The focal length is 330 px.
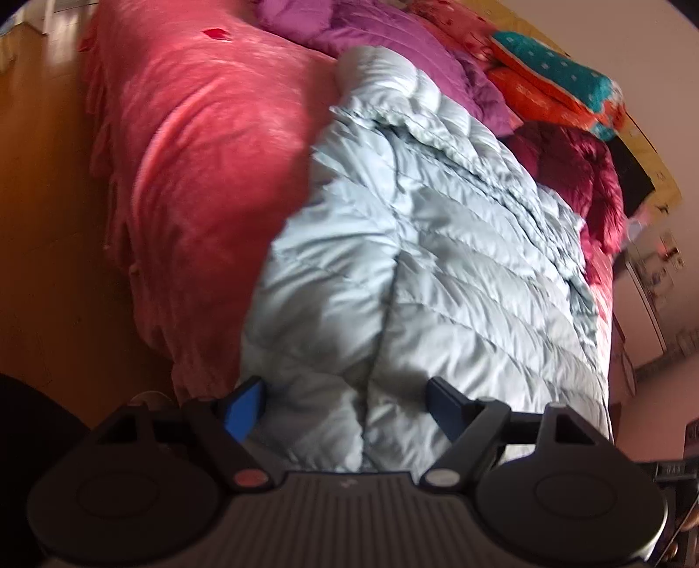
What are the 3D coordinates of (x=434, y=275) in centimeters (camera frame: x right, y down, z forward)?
(5.1, -1.8, 18.4)

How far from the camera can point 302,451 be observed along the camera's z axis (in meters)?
0.13

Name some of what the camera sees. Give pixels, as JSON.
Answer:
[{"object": "wooden floor", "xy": [48, 219]}]

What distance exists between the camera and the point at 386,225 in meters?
0.18

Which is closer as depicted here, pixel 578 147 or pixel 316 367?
pixel 316 367

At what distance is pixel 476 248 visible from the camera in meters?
0.23

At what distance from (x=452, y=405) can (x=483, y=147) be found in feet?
0.95

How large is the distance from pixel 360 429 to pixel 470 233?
168mm

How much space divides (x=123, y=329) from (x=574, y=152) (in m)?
0.86

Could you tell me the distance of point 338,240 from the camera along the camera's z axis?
0.16 meters

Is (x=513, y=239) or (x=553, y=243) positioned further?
(x=553, y=243)

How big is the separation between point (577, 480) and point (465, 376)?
0.350 feet

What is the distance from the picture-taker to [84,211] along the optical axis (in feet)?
1.68

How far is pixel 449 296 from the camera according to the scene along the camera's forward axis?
0.17 m

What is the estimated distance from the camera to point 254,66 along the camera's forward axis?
240 mm

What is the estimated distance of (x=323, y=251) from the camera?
0.16 meters

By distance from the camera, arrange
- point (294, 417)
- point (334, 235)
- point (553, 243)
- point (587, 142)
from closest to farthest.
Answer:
point (294, 417), point (334, 235), point (553, 243), point (587, 142)

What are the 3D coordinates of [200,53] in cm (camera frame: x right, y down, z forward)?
(-13.8, -23.7, 21.5)
